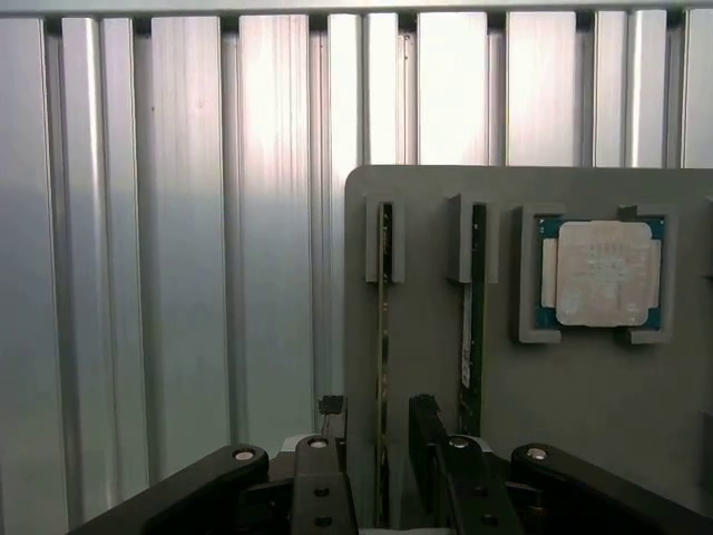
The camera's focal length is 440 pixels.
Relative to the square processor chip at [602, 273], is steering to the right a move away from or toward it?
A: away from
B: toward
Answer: B
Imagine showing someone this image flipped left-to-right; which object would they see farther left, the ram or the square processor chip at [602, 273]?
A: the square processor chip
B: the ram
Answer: A
